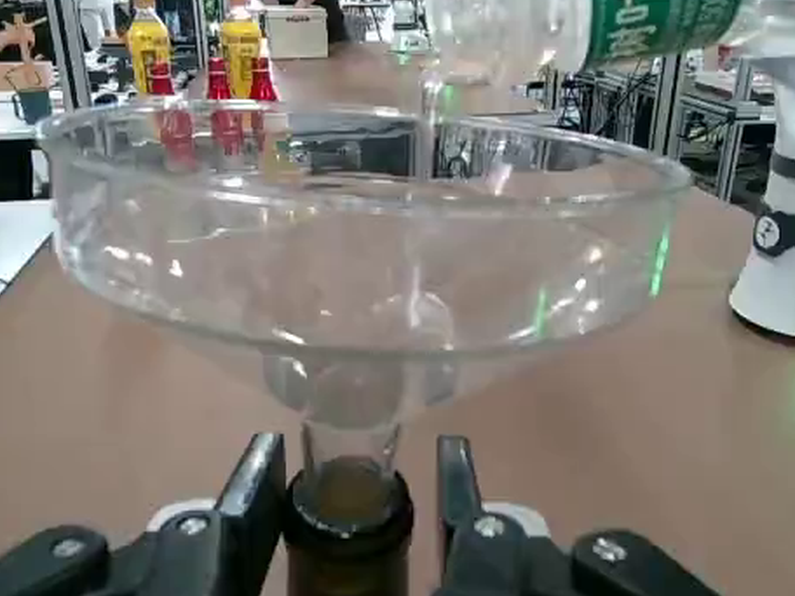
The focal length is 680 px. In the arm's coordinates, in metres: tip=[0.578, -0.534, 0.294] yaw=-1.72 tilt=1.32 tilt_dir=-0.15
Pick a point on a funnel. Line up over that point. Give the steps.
Funnel: pixel (260, 293)
Spot straight below the gripper: below the image
Error right in the image ≈ -0.011 m
Error up in the image ≈ -0.036 m (as if seen from straight overhead; perspective puts the point's pixel above the landing spot)
Image right, in the arm's axes = (cos(yaw), sin(yaw)) = (cos(-1.72), sin(-1.72)) = (-0.149, -0.989)
Image up, in the arm's axes = (-sin(yaw), cos(yaw)) = (0.989, -0.149)
Move = error right × image right + error up × image up = -0.011 × (-0.149, -0.989) + (-0.036) × (0.989, -0.149) = (-0.034, 0.016) m
Goal = tip + move = (0.578, -0.534) + (-0.034, 0.016) = (0.544, -0.518) m
Length of the move = √((-0.034)² + 0.016²) = 0.038 m
Already lined up (within 0.02 m)? 0.038 ≥ 0.02, so no
